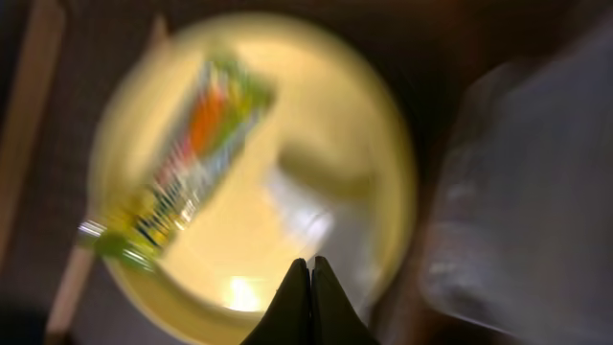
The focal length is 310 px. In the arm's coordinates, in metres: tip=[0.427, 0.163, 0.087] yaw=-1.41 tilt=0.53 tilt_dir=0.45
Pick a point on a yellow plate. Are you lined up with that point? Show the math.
Yellow plate: pixel (335, 118)
Where the gripper would land: (328, 243)
Error right in the picture ≈ 0.005 m
Error up in the picture ≈ 0.072 m
Picture right, in the arm's axes = (cos(yaw), sin(yaw)) = (cos(-1.41), sin(-1.41)) = (0.160, -0.987)
Picture up, in the arm's axes = (-sin(yaw), cos(yaw)) = (0.987, 0.160)
Move = error right · picture right + error up · picture up = 0.005 · (0.160, -0.987) + 0.072 · (0.987, 0.160) = (0.072, 0.007) m
Target = tip + move = (0.427, 0.163) + (0.072, 0.007) = (0.499, 0.170) m
Distance to move = √(0.072² + 0.007²) = 0.072 m
Lined up (within 0.02 m)? 0.072 ≥ 0.02, so no
